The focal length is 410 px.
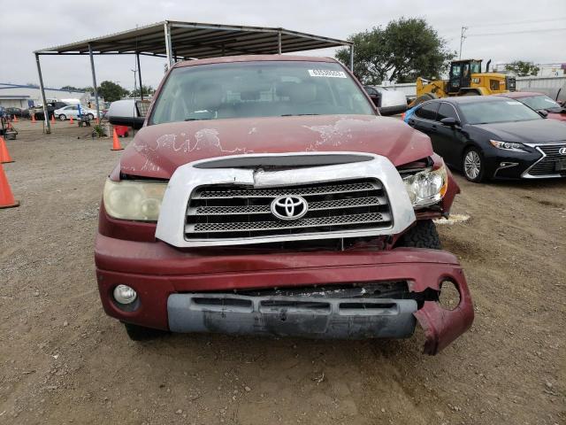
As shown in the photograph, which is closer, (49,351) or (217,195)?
(217,195)

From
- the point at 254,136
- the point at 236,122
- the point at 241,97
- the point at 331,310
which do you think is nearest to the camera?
the point at 331,310

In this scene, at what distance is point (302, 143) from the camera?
6.46 ft

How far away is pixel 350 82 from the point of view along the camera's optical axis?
3428mm

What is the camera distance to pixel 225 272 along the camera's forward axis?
5.87 ft

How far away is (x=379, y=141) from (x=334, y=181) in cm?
43

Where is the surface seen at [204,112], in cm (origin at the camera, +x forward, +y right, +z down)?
(296, -57, -73)

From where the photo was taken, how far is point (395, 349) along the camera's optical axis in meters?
2.46

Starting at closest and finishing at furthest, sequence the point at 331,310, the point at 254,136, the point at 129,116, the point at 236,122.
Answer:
1. the point at 331,310
2. the point at 254,136
3. the point at 236,122
4. the point at 129,116

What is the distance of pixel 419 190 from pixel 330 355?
1.09 m

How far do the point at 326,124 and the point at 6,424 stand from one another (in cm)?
222

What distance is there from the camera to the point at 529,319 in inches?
108

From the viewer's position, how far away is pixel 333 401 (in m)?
2.05

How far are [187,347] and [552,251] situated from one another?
3.46 m

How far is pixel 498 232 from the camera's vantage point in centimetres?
445

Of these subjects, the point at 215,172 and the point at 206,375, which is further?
the point at 206,375

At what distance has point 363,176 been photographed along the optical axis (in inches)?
71.1

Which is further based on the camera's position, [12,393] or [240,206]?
[12,393]

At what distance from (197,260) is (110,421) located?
930mm

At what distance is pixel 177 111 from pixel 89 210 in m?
3.32

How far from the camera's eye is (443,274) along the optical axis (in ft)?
6.06

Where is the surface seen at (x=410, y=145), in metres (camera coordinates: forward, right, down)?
(2.15, 0.67, -0.35)

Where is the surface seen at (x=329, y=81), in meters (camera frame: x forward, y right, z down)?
(3.33, 0.38, -1.06)
